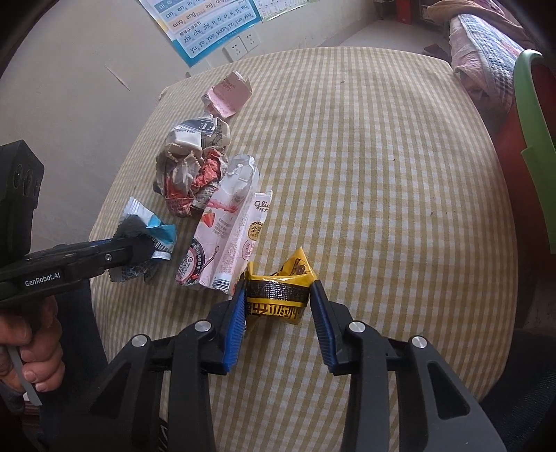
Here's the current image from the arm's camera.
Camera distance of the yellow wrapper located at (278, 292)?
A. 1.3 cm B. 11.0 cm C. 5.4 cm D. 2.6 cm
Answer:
B
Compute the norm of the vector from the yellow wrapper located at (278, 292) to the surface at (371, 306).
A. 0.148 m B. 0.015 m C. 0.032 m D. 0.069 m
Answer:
D
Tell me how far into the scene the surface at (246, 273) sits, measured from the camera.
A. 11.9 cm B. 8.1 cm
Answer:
A
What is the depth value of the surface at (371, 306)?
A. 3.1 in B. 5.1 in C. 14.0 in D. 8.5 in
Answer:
B
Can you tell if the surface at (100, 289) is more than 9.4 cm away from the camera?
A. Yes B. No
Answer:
A
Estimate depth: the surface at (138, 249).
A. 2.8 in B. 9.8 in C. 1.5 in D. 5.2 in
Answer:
D
